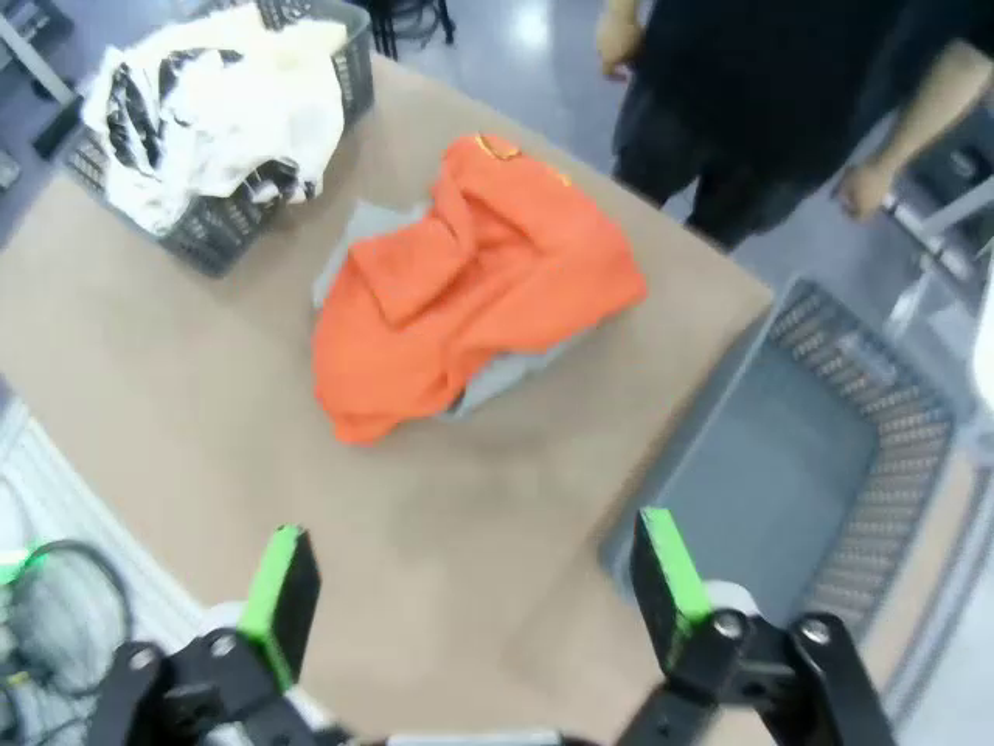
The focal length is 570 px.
Operator: What camera-frame translation would place the grey garment at x=521, y=372 exactly where the orange garment at x=468, y=297 is (left/right, up/down, forward/back)? (Unit: mm) Count right and up and forward as positive.
Robot: -44, 60, -25
Operator: Is the orange garment at x=468, y=297 less than 83 mm wide from edge to edge?
Robot: no
